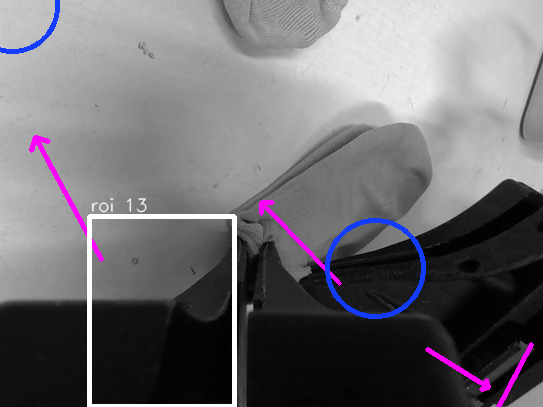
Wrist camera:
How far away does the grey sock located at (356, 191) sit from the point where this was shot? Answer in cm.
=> approx. 17.9 cm
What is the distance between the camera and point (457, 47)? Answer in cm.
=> approx. 22.5 cm
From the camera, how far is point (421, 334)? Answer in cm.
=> approx. 3.2 cm
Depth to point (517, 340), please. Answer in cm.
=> approx. 14.0 cm
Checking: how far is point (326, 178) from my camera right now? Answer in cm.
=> approx. 16.6 cm
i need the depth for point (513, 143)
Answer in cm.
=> approx. 33.6 cm
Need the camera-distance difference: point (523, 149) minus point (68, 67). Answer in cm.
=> approx. 25.9 cm
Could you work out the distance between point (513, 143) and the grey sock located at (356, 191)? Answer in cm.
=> approx. 26.2 cm
